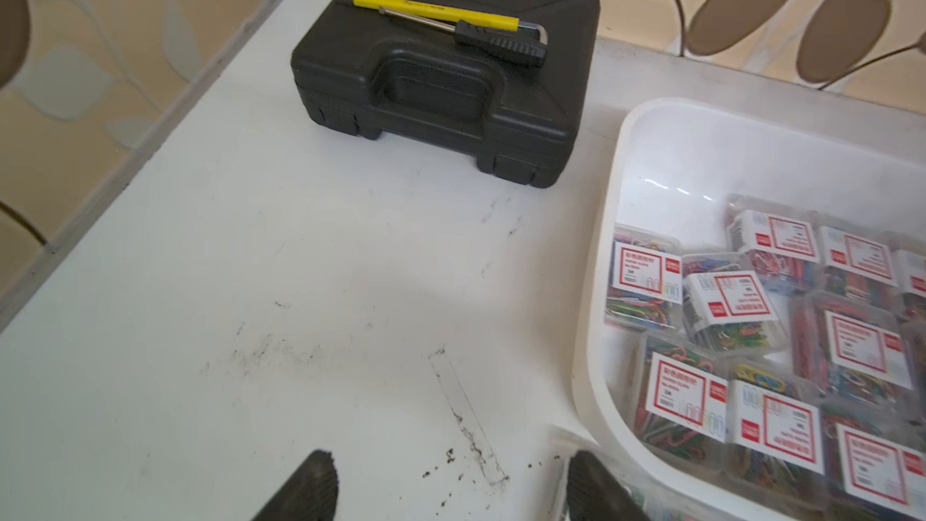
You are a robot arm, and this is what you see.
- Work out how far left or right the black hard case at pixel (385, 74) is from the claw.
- 5.4 centimetres to the left
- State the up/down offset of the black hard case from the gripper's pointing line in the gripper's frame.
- 8.9 centimetres up
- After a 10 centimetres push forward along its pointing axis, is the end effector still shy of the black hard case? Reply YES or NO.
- YES
